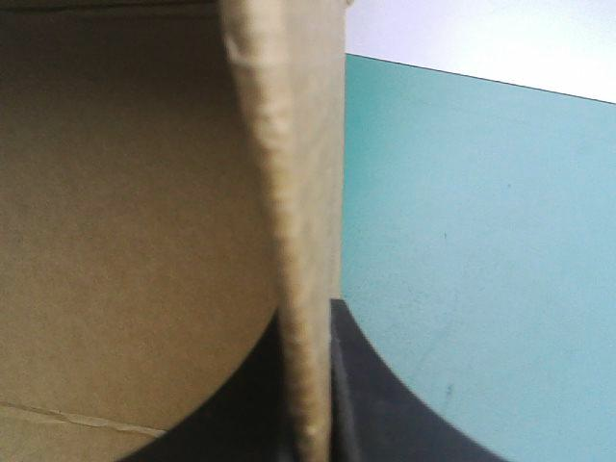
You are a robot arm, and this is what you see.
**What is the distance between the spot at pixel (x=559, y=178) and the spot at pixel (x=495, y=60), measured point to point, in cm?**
approx. 17.7 cm

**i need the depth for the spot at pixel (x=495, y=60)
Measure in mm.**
approx. 582 mm

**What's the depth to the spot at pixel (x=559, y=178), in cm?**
approx. 49.3 cm

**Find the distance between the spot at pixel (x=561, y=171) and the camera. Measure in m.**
approx. 0.497 m

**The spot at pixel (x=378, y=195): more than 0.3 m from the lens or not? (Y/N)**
Y

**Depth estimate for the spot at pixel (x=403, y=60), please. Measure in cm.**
approx. 60.4 cm

